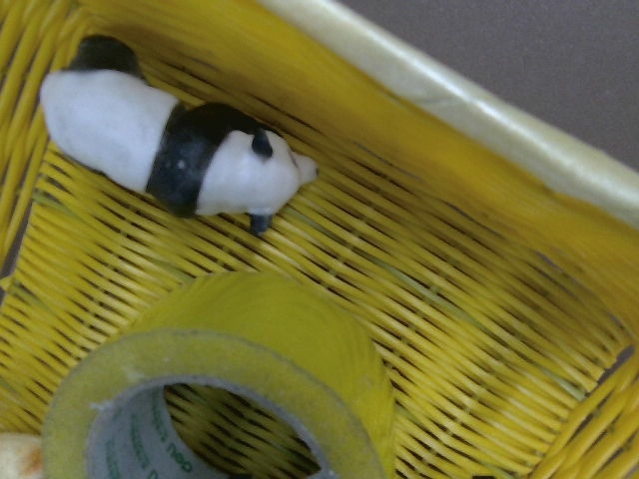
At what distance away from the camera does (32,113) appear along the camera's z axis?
16.1cm

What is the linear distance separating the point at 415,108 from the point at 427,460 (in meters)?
0.143

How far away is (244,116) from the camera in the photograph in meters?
0.144

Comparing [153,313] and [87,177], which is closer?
[153,313]

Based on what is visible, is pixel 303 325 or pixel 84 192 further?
pixel 84 192

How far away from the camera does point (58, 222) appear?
0.179m

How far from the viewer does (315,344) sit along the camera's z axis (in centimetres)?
13.8

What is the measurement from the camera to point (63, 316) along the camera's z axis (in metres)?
0.188

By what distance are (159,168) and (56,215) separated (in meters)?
0.081

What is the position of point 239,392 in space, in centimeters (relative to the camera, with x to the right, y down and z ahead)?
(-2.2, 4.3, 12.8)

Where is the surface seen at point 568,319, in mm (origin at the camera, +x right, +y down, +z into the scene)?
(85, 28, 157)

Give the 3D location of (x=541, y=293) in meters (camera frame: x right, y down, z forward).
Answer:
(0.076, 0.019, 0.158)

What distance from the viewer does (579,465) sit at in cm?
15.6

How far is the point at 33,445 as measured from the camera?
18.0 cm

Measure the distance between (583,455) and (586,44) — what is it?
13.7 centimetres

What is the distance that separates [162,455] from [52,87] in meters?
0.140

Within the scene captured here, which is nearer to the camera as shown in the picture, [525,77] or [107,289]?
[525,77]

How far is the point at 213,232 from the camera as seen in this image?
0.564 ft

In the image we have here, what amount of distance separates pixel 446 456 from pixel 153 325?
121 millimetres

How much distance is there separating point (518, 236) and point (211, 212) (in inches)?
3.82

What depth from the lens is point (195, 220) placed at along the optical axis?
17.1 centimetres
